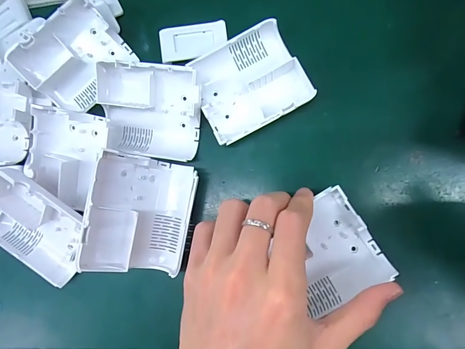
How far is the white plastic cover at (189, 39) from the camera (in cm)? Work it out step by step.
Edge pixels: (160, 46), (227, 36)
True size ≈ 5.5 cm
Size in the image = sqrt((227 - 160)^2 + (46 - 36)^2) = 68 px
Focal length ≈ 320 px
Distance from the camera = focal length * true size / size in the image = 320 * 5.5 / 68 = 25.9 cm
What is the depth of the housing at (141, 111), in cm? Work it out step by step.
Edge pixels: (96, 102), (200, 102)
True size ≈ 8.0 cm
Size in the image = 200 - 96 = 104 px
Distance from the camera = focal length * true size / size in the image = 320 * 8.0 / 104 = 24.6 cm
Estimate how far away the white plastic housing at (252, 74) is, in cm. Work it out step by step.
Edge pixels: (203, 112), (297, 59)
True size ≈ 8.3 cm
Size in the image = sqrt((297 - 203)^2 + (112 - 59)^2) = 108 px
Distance from the camera = focal length * true size / size in the image = 320 * 8.3 / 108 = 24.6 cm
